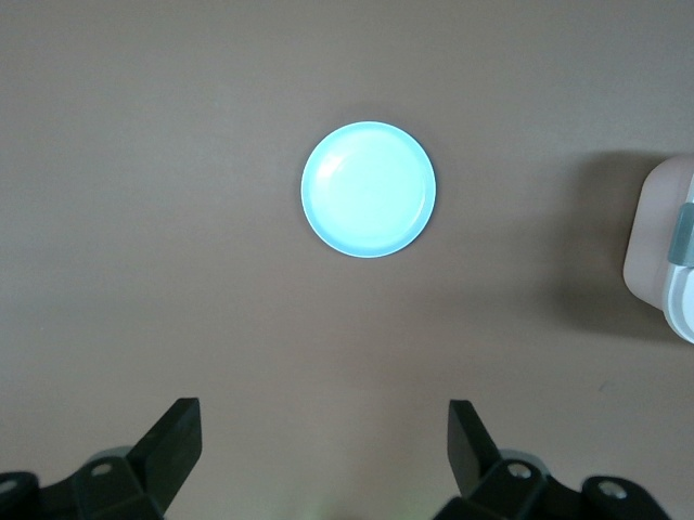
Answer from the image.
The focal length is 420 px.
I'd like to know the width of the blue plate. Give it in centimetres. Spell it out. eighteen centimetres
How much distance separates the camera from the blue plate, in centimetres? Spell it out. fifty-nine centimetres
